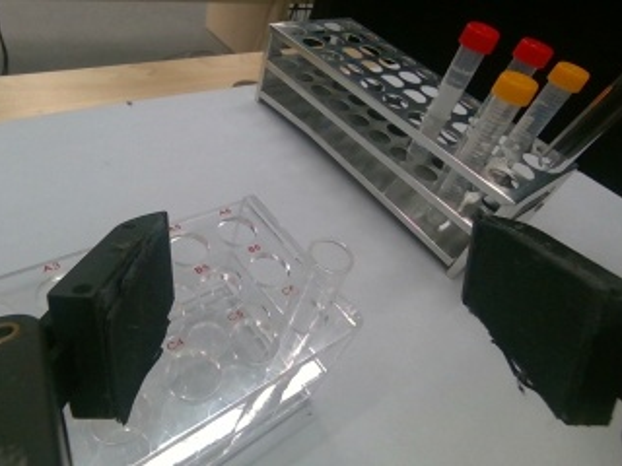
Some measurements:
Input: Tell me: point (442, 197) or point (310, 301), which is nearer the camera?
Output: point (310, 301)
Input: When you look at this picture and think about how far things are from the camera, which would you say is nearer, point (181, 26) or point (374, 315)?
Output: point (374, 315)
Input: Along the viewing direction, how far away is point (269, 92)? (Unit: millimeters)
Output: 388
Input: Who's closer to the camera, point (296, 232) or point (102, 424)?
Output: point (102, 424)
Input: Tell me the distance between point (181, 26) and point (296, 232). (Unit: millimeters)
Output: 2297
